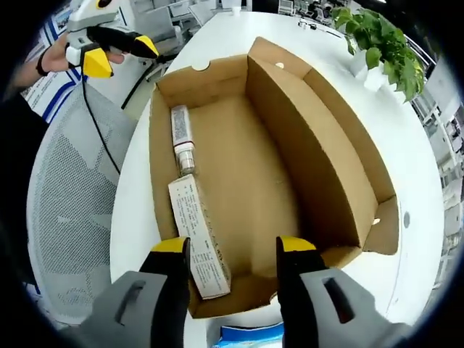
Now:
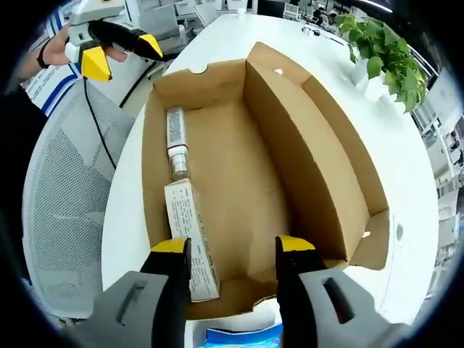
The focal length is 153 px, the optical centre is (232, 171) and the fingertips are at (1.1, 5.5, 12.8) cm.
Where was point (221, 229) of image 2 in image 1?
[229, 223]
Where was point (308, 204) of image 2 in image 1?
[317, 193]
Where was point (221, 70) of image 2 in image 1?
[223, 66]
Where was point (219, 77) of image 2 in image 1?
[221, 73]
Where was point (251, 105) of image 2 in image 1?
[254, 99]
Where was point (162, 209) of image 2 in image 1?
[169, 206]
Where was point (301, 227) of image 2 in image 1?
[310, 217]
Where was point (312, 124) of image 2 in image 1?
[317, 115]
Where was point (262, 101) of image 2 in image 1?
[266, 94]
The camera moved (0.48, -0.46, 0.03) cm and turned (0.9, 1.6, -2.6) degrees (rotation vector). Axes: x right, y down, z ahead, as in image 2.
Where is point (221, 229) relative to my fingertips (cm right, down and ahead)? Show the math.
Match in image 1: (229, 223)
Lens distortion: small
Without the rotation = (229, 223) rotated by (-0.9, -1.6, 2.6) degrees = (222, 225)
Shift in y = 225 - 229 = -4 px, too small to triangulate
Depth: about 18.3 cm
Right of the camera: about -1.4 cm
Down from the camera: about 7.3 cm
Offset = (right, down, depth) - fingertips = (-1.4, 7.3, 18.3) - (1.1, 5.5, 12.8) = (-2.5, 1.8, 5.5) cm
Would the fingertips close on that exact spot? no
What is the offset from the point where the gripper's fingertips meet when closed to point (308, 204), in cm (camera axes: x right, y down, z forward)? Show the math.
Match in image 1: (317, 193)
Lens distortion: too large to triangulate
Depth: about 14.7 cm
Right of the camera: about 8.1 cm
Down from the camera: about 3.5 cm
Offset = (right, down, depth) - fingertips = (8.1, 3.5, 14.7) - (1.1, 5.5, 12.8) = (7.0, -2.0, 1.9) cm
Would the fingertips close on that exact spot? no
